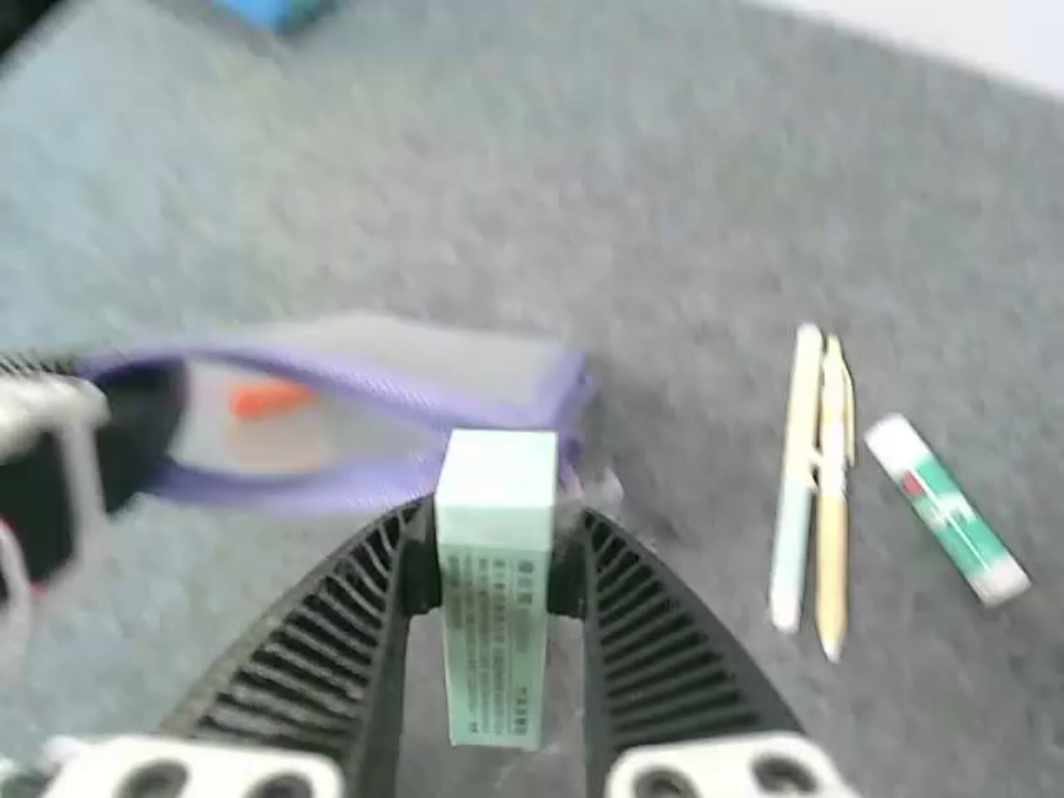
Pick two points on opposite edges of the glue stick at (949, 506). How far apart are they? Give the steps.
True size ≈ 1.9 cm
Edges: (927, 524), (965, 495)
Size in the image = √((965 - 927)² + (524 - 495)²) = 48 px
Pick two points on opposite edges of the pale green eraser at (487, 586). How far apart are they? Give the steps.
True size ≈ 1.8 cm
Edges: (440, 584), (547, 590)
Size in the image = √((547 - 440)² + (590 - 584)²) = 107 px
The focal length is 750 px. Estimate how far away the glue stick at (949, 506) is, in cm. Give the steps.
Depth = focal length × true size / size in the image = 750 × 1.9 / 48 = 29.7 cm
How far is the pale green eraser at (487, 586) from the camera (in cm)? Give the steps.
Depth = focal length × true size / size in the image = 750 × 1.8 / 107 = 12.6 cm
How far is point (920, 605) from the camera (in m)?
0.31
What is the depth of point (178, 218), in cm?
47.2
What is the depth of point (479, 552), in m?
0.12
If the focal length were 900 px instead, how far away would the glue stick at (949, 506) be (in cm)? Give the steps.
Depth = focal length × true size / size in the image = 900 × 1.9 / 48 = 35.6 cm
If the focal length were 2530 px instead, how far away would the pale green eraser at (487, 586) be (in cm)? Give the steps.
Depth = focal length × true size / size in the image = 2530 × 1.8 / 107 = 42.6 cm
